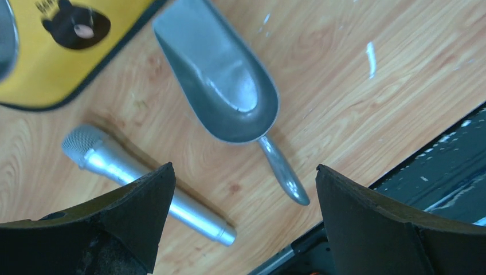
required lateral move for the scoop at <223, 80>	Left.
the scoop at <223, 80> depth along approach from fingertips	11.6 cm.
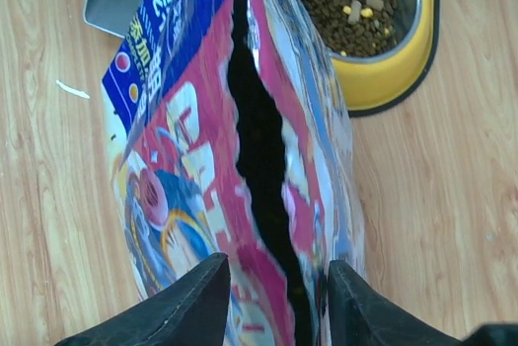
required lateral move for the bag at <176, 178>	Left.
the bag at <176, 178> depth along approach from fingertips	5.1 cm.
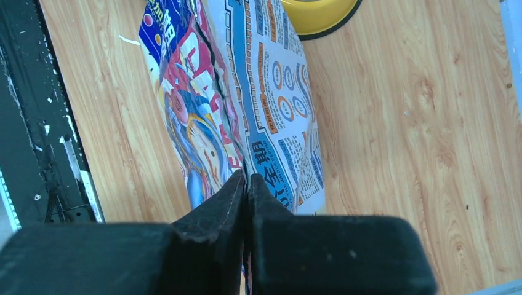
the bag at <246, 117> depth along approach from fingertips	4.4 cm.
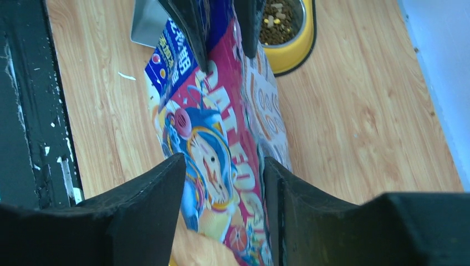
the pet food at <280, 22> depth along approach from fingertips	37.2 cm.
